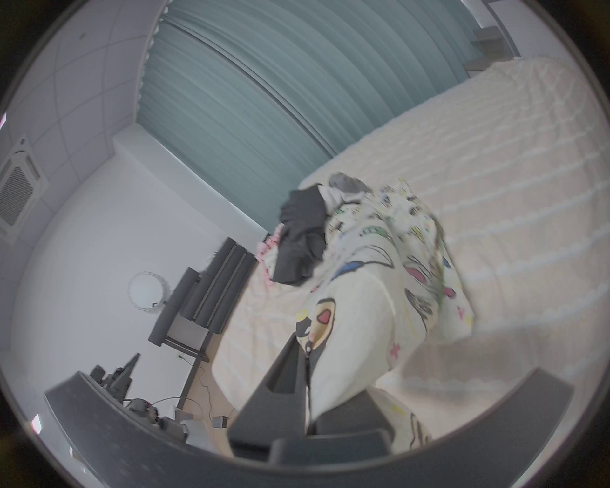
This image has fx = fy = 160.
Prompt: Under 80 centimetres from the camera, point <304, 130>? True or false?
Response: false

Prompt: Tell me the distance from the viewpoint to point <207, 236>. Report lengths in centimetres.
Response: 223.7 centimetres from the camera.

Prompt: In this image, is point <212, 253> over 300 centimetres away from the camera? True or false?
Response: false

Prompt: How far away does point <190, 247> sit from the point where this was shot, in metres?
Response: Depth: 2.032 metres.

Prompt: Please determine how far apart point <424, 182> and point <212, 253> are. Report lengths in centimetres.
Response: Best guess: 248.7 centimetres.

